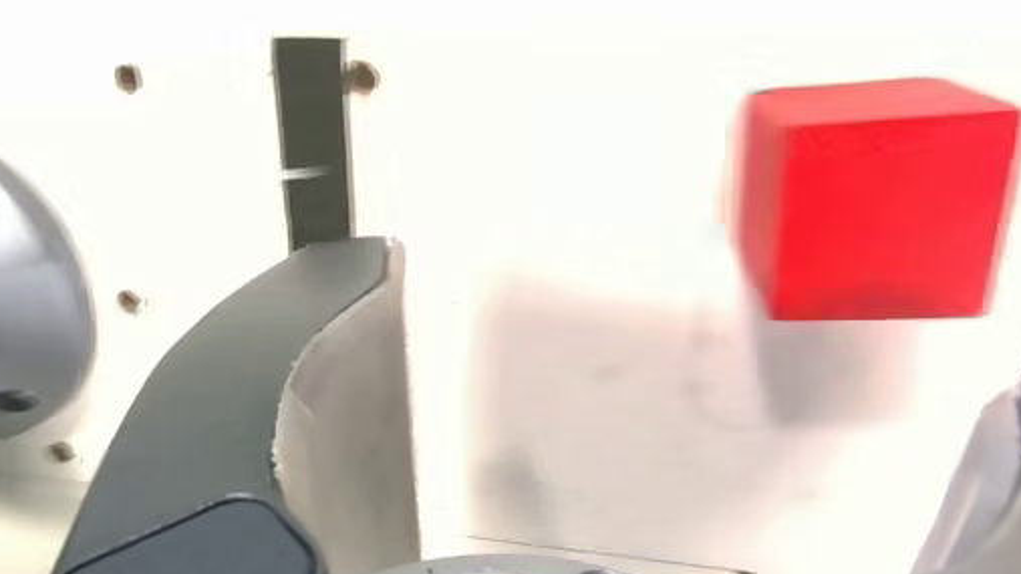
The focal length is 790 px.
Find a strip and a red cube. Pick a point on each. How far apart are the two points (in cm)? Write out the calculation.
Strip: pixel (307, 139), depth ≈ 20.7 cm
Red cube: pixel (872, 196), depth ≈ 14.7 cm
Gap in the image plane ≈ 11.6 cm
Depth gap = 20.7 - 14.7 = 6.0 cm
Distance = √(gap in the image plane² + depth gap²) = √(11.6² + 6.0²) = 13.1 cm
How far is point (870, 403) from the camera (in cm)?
20.7
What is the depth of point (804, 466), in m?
0.22
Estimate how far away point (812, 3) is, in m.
0.17
